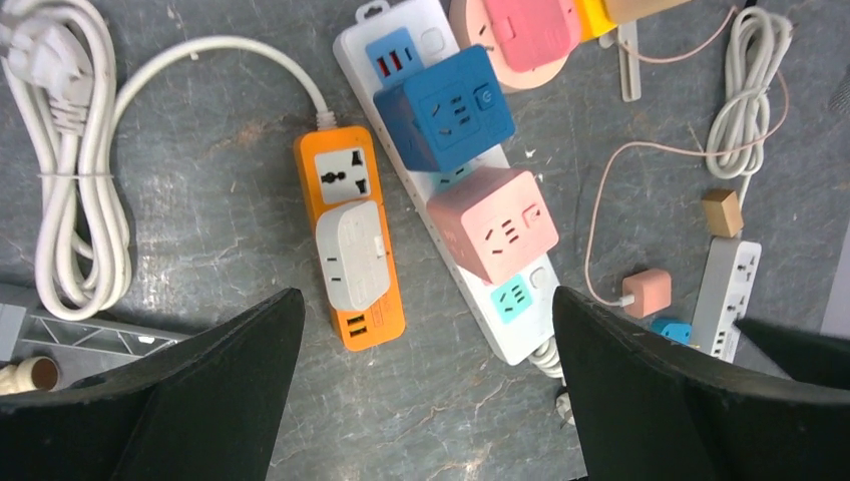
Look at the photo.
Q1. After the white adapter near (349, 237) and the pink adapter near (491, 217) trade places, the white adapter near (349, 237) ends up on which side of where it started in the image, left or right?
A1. Right

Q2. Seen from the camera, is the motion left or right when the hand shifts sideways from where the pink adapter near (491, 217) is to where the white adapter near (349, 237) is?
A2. Left

